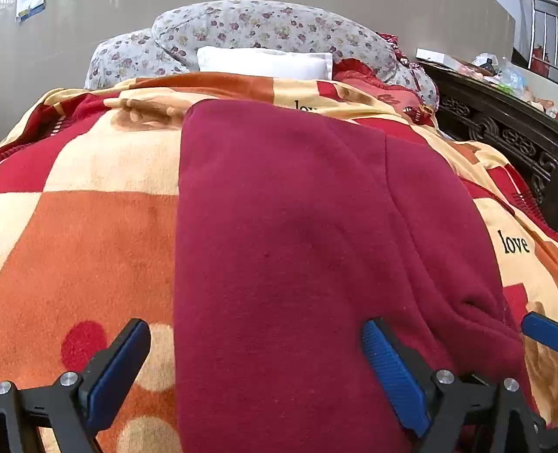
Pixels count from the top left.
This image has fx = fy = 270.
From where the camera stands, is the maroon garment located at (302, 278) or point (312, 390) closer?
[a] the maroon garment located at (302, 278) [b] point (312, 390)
b
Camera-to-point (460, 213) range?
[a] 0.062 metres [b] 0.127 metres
b
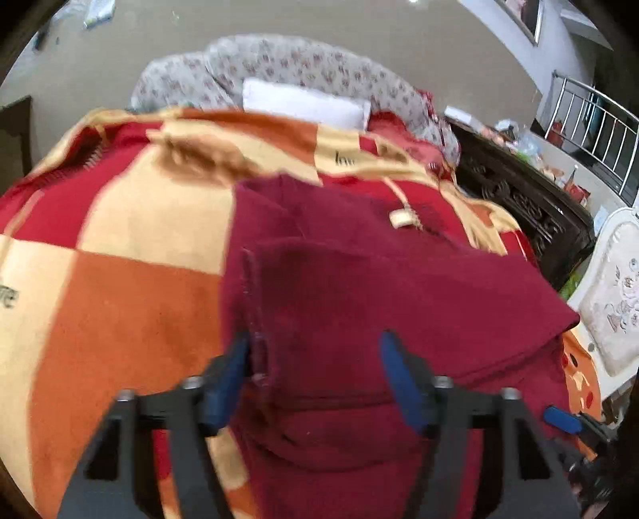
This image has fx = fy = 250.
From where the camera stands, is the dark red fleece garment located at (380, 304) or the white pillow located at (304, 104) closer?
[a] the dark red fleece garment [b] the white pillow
a
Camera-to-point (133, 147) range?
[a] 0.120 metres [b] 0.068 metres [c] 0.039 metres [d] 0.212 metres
d
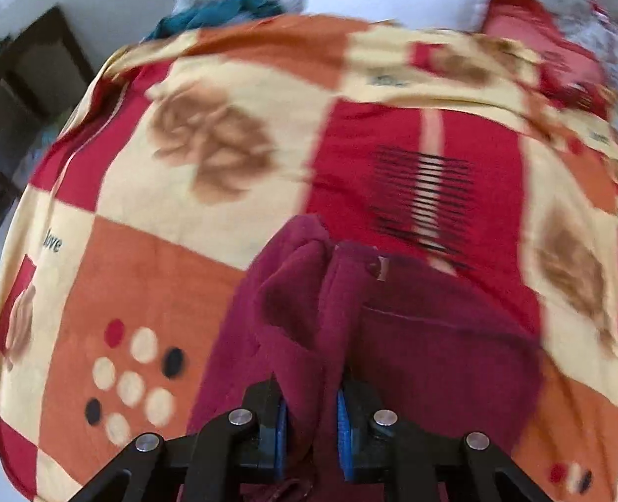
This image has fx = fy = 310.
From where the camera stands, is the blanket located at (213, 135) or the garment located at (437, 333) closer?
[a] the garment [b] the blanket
a
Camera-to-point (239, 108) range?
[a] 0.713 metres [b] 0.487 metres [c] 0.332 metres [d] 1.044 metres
c
